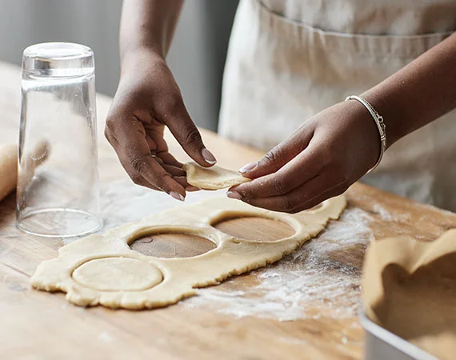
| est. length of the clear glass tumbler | 0.15 meters |
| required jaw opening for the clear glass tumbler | 0.06 meters |
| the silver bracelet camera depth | 0.77 meters |
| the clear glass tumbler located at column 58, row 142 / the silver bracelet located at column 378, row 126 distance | 0.24 meters |
